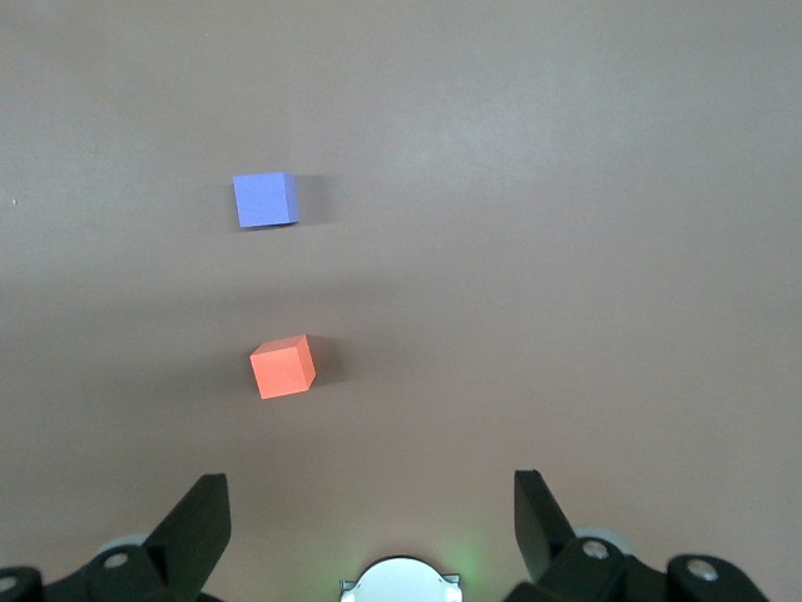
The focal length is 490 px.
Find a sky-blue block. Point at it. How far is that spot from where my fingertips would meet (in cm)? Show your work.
Where the fingertips would meet: pixel (372, 479), depth ~ 16.4 cm
Sky-blue block: pixel (266, 195), depth ~ 57.0 cm
Forward = object depth - fingertip depth = 57.0 - 16.4 = 40.6 cm
Right of the fingertips ~ -15.1 cm
Down from the fingertips ~ -18.7 cm
Straight-line distance = sqrt(forward**2 + right**2 + down**2) = sqrt(40.6**2 + (-15.1)**2 + (-18.7)**2) = 47.2 cm
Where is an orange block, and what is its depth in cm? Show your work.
Pixel: (282, 364)
Edge pixels: (254, 374), (311, 360)
Size in pixels = sqrt((311 - 254)**2 + (374 - 360)**2) = 59 px
Real size ~ 7.4 cm
Distance from the camera = focal length * real size / size in pixels = 490 * 7.4 / 59 = 61.5 cm
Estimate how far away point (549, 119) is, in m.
0.612
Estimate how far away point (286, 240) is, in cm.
64.6
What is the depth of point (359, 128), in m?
0.616
